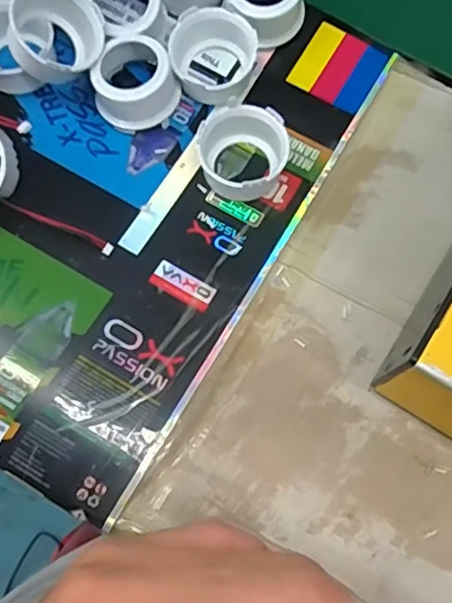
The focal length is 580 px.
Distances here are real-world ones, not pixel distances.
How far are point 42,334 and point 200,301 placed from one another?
91 millimetres

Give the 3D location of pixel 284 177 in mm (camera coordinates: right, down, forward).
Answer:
(37, -77, 364)

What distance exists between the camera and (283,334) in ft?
1.09

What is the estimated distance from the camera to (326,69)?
38.3 cm

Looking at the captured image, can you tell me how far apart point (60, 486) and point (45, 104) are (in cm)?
23.9

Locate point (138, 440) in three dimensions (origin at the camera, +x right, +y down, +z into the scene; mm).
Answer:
(-47, 74, 307)

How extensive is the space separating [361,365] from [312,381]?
3.0 cm

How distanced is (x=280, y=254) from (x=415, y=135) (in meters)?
0.12

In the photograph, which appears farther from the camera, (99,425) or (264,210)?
(264,210)

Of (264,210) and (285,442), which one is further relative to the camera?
(264,210)

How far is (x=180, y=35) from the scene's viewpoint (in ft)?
1.20

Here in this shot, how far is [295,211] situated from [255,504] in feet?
0.57

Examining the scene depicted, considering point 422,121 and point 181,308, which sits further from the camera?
point 422,121

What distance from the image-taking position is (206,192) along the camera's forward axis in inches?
14.20

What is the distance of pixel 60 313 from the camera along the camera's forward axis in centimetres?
32.8

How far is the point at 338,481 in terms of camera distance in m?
0.31

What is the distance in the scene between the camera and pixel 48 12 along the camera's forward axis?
355mm

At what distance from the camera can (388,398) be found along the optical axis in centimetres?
32.3

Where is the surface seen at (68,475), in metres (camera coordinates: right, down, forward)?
(-0.083, 0.091, 0.300)

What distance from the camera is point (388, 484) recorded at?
308mm

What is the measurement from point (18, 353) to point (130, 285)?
0.238 ft
